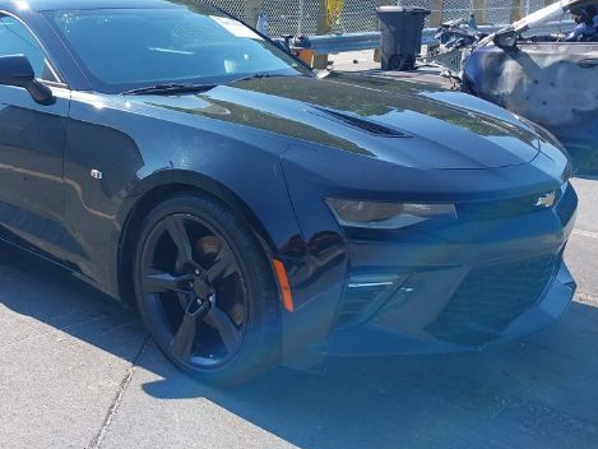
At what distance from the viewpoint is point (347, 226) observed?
10.6ft

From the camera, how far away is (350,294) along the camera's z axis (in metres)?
3.23

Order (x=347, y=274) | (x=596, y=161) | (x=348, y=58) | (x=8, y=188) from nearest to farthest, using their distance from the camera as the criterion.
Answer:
(x=347, y=274), (x=8, y=188), (x=596, y=161), (x=348, y=58)

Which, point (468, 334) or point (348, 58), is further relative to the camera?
point (348, 58)

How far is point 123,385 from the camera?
3.61 meters

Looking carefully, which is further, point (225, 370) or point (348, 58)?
point (348, 58)

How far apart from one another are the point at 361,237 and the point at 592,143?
5.00 m

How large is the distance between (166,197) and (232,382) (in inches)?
29.9

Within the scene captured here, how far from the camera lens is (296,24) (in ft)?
50.7

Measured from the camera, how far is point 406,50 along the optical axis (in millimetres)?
9590

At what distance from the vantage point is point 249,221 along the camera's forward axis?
331 cm

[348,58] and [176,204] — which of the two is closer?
[176,204]

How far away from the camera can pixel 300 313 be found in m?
3.25

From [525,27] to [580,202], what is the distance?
2124 mm

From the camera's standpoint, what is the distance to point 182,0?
518 cm

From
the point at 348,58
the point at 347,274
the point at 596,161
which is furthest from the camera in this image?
the point at 348,58

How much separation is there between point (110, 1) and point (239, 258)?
2.00m

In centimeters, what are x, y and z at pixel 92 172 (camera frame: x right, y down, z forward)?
(-87, -22, 381)

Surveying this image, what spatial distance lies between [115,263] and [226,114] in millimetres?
788

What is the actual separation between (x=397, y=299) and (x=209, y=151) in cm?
88

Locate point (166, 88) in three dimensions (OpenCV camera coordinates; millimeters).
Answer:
(-589, -604, 4026)

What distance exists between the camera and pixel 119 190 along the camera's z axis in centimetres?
371

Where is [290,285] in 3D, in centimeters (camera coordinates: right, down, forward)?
(-3, 21, 325)
